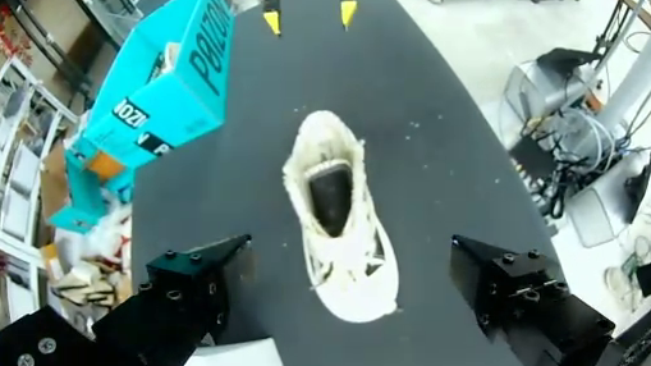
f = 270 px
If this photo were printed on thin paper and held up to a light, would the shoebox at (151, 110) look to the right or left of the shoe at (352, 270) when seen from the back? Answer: Right
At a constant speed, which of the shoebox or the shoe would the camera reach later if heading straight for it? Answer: The shoebox
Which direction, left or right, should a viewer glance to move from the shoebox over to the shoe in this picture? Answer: Right
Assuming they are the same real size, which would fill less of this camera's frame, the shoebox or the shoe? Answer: The shoebox
